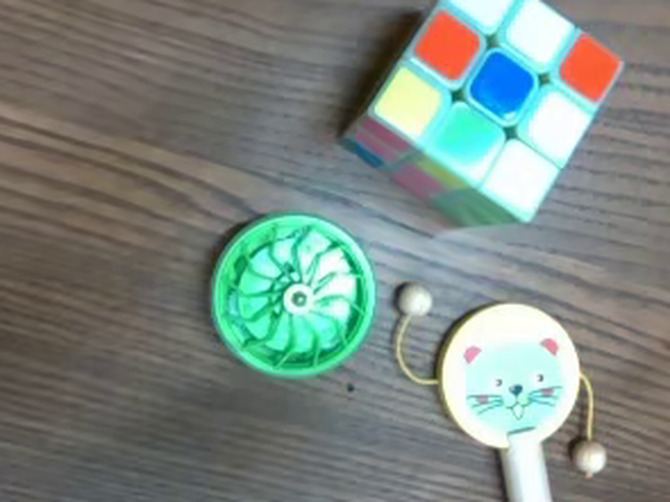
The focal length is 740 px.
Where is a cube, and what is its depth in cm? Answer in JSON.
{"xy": [475, 123], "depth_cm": 20.5}
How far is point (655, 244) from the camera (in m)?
0.276
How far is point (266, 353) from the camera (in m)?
0.230
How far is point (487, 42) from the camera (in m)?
0.205
